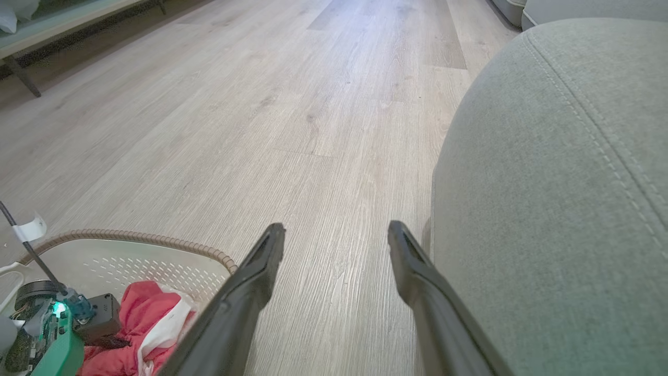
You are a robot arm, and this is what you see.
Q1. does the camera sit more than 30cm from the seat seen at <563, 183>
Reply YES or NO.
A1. NO.

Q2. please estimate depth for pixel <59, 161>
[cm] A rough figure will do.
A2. 65cm.

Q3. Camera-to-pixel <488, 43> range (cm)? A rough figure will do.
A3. 112cm.

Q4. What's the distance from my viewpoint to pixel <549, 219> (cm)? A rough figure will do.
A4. 13cm.

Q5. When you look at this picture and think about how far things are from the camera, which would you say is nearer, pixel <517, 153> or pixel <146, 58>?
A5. Pixel <517, 153>.

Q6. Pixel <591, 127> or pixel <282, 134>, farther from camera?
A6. Pixel <282, 134>.

